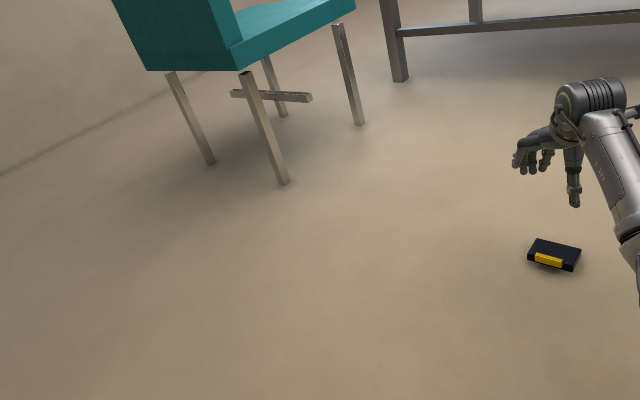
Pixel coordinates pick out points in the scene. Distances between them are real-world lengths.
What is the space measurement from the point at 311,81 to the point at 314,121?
2.064 feet

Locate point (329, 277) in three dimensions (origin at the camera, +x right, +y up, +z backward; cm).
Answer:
(2.5, -20.3, -109.4)

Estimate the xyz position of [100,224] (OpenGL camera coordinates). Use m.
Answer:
(-0.895, -0.100, -1.698)

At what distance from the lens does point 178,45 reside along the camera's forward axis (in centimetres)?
138.6

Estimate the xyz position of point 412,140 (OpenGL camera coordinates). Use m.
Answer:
(0.351, 0.226, -1.583)

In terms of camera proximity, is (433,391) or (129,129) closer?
(433,391)

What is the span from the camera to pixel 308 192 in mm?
1473

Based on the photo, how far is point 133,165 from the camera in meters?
2.151

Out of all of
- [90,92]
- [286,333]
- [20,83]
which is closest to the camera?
[286,333]

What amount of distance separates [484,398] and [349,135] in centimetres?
121.3

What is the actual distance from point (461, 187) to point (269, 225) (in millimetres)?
616

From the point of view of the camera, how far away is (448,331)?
2.849 feet

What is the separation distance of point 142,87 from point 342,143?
2110mm

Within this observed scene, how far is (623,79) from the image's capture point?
1.539 m

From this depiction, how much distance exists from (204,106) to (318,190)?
1.536 m

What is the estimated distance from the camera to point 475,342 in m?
0.832

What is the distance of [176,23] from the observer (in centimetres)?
131.9

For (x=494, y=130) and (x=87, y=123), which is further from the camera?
(x=87, y=123)

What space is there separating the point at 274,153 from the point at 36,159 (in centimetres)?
208.4

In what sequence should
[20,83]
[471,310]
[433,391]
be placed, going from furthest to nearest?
[20,83] → [471,310] → [433,391]

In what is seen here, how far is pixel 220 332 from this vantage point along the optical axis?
1.036 m

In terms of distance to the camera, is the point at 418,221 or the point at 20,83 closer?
the point at 418,221

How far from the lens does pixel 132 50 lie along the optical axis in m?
3.037
